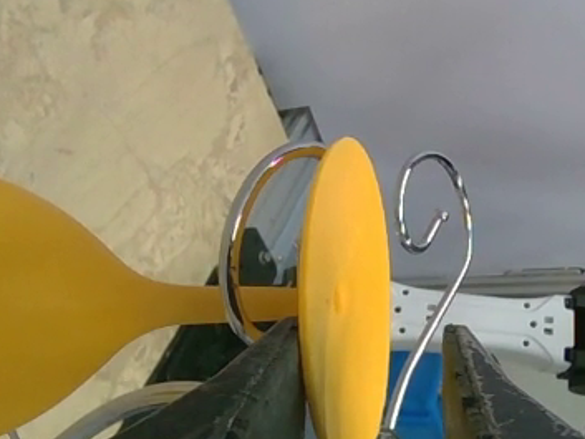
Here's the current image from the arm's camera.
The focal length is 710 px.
What's the z-distance of the point at (100, 274) from the camera?
(a) 0.621 meters
(b) 0.330 meters
(c) 0.175 meters
(c)
What is the depth value of the point at (406, 24)?
(a) 0.758 meters
(b) 1.529 meters
(a)
Tell me the distance from the camera to the point at (312, 366).
(a) 0.367 meters
(b) 0.133 meters
(c) 0.080 meters
(d) 0.221 meters
(b)
What is the depth separation between the point at (249, 403) and the point at (406, 262), the farther of the two?
(a) 0.897 meters
(b) 1.788 meters
(c) 7.101 meters
(d) 3.563 meters
(a)
In the actual world, the point at (335, 267) is how far from the point at (406, 262)?
(a) 1.935 meters
(b) 2.902 meters
(c) 0.860 meters
(d) 1.290 meters
(c)
Tell me the distance from the camera to the point at (335, 267).
(a) 0.073 meters
(b) 0.017 meters
(c) 0.035 meters
(d) 0.152 meters
(d)
